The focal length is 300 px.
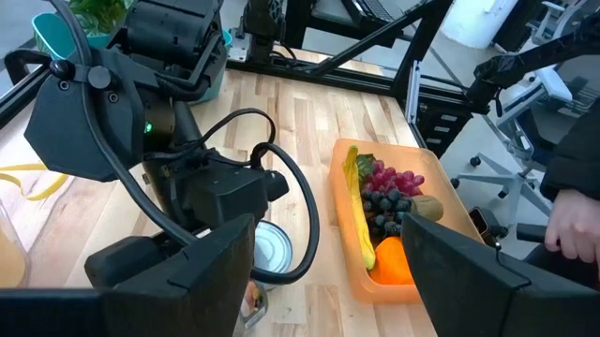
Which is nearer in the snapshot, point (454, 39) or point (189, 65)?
point (189, 65)

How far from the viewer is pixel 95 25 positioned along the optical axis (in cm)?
55.4

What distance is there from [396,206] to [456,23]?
451.5 cm

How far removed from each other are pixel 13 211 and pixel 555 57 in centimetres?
98.3

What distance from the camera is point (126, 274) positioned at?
205 millimetres

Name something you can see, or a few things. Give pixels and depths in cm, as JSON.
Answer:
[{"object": "kiwi", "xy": [424, 208], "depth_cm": 46.3}]

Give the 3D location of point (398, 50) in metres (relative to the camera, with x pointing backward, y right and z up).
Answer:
(-0.895, 0.286, 0.361)

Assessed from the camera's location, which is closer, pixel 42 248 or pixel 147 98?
pixel 147 98

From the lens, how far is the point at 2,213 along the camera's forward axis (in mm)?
321

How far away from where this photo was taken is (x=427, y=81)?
2.918 feet

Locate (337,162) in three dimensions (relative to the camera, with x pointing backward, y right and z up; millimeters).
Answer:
(-485, 55, 15)

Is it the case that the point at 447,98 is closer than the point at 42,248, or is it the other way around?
the point at 42,248

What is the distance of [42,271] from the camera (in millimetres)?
325

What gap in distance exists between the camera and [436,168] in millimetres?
509

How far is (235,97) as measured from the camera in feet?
2.089

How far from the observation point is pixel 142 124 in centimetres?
18.3

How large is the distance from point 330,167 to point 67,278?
39.7 cm

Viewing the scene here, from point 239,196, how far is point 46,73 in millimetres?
556
